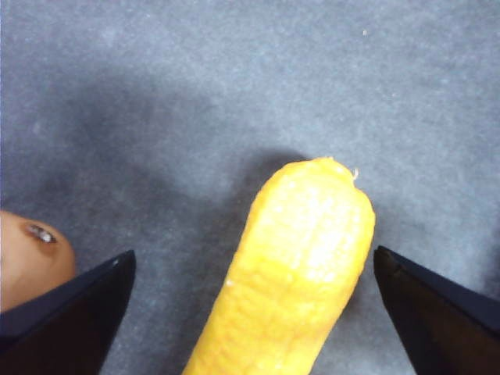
[INFO] the potato offset from gripper (L/R): 7.5 centimeters to the left
[INFO] tool tip to the cob: 2.9 centimeters
